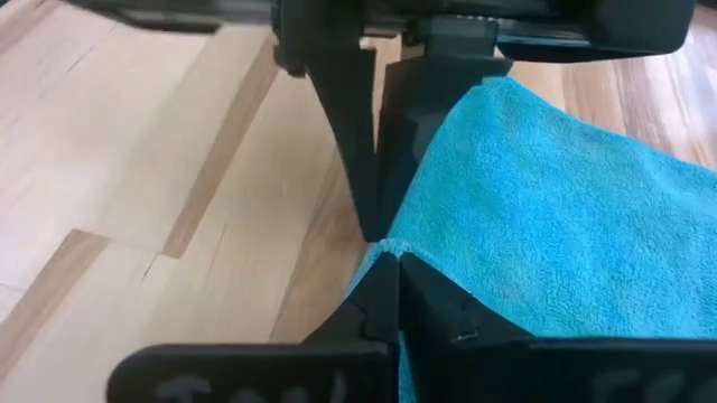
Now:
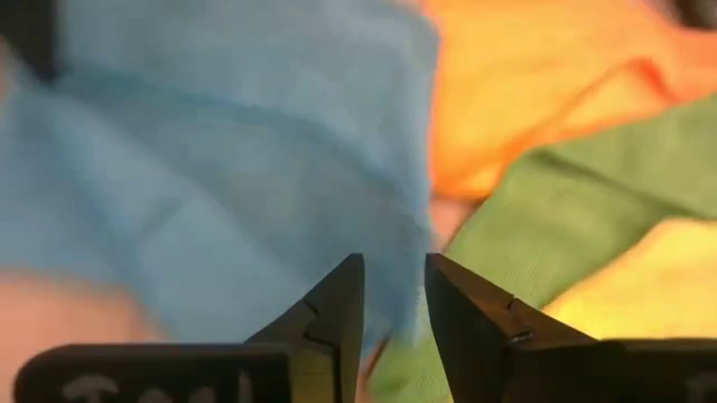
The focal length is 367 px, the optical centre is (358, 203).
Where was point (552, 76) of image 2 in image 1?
out of view
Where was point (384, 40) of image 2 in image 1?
[691, 212]
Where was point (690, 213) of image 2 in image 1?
out of view
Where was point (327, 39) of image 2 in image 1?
[633, 201]
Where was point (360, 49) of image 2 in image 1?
[667, 218]
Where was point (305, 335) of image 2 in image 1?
on the gripper
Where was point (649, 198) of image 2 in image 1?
out of view
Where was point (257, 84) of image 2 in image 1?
[573, 239]
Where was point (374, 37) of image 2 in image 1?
[680, 206]
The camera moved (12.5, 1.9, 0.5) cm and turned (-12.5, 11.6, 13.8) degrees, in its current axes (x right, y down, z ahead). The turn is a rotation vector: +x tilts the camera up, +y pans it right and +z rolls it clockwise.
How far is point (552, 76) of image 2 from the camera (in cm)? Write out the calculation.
In image 1: out of view, so can't triangulate
Depth by eye ≈ 26.3 cm
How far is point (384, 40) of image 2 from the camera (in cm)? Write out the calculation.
In image 1: (691, 212)
Lens distortion: small
Corrected for the turn = (691, 212) rotated by (12.5, -11.6, -13.8) degrees = (570, 72)
Shift in x = 570 − 384 = 186 px
Pixels from centre = 570 − 358 = 212 px
Depth = (focal length × move right − pixels from centre × move ahead) / shift = (367 × 12.5 − 212 × 0.5) / 186 = (4587.5 − 106) / 186 = 4481.5 / 186 = 24.1 cm
